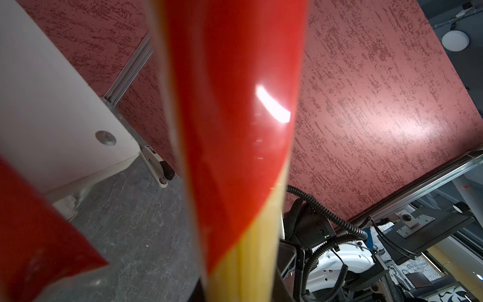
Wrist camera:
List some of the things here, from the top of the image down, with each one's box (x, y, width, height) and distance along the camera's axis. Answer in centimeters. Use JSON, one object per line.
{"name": "red partition panel", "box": [17, 0, 131, 96], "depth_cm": 45.7}
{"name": "red partition panel", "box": [289, 0, 194, 219], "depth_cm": 58.4}

